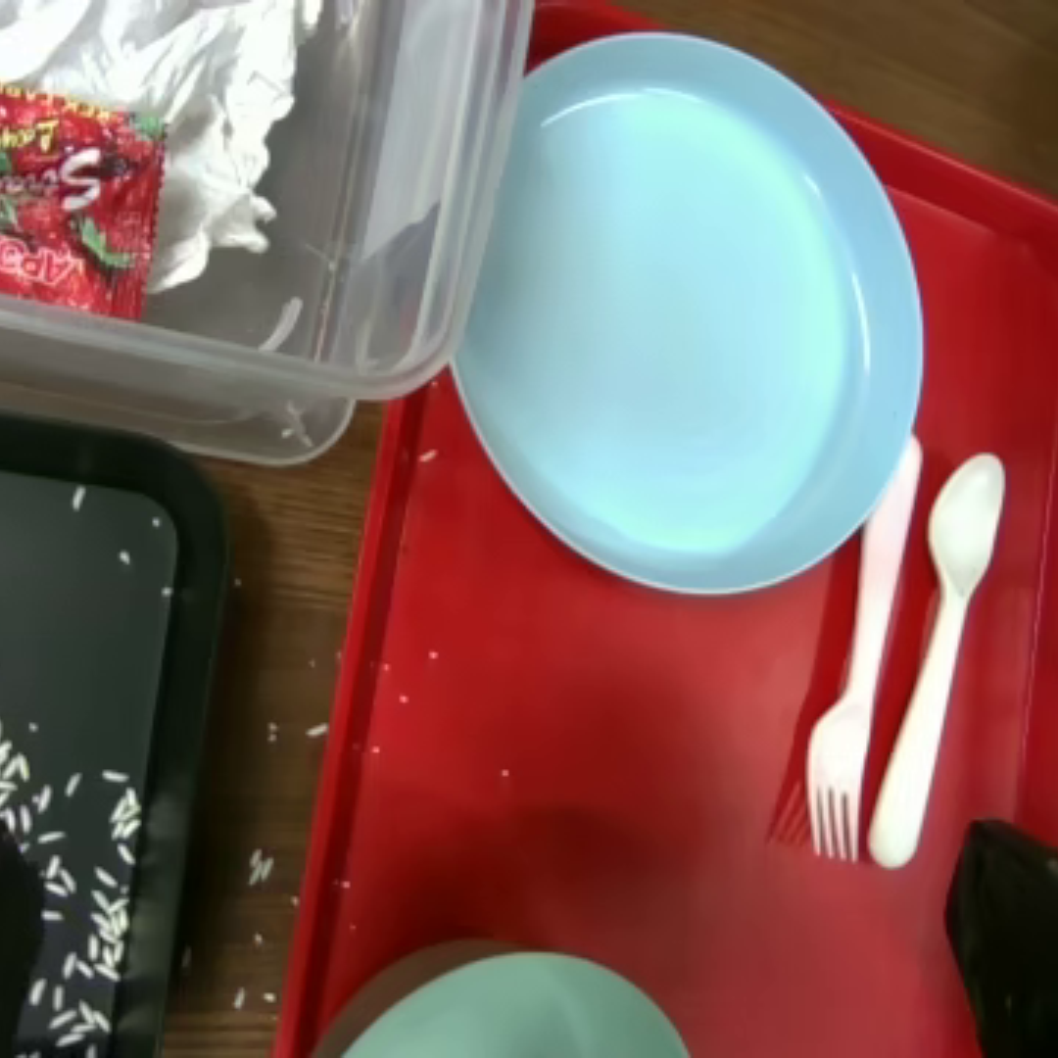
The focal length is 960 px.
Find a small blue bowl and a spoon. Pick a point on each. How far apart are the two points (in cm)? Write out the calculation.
Small blue bowl: at (692, 362), depth ≈ 32.9 cm
Spoon: at (968, 509), depth ≈ 36.2 cm
Offset across the image ≈ 12.3 cm
Depth offset = 36.2 - 32.9 = 3.3 cm
Straight-line distance = sqrt(offset across the image^2 + depth offset^2) = sqrt(12.3^2 + 3.3^2) = 12.7 cm
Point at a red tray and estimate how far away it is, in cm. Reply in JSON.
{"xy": [574, 715], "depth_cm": 31.0}
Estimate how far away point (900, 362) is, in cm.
34.3
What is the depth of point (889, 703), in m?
0.353
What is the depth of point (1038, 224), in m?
0.387
